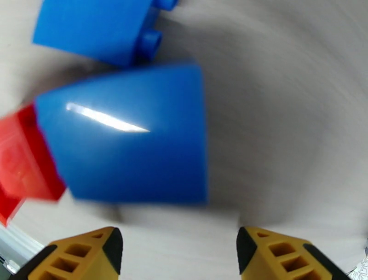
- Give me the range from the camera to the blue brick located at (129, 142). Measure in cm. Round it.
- The blue brick located at (129, 142) sits about 4 centimetres away.
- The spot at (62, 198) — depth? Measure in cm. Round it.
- Estimated at 9 centimetres.
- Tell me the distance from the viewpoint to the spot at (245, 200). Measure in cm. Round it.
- Its depth is about 9 centimetres.
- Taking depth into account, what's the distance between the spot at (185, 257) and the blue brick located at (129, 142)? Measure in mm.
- roughly 108 millimetres
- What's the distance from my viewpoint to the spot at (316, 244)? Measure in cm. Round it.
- Close to 11 centimetres.
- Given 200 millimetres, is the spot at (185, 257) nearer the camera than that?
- Yes
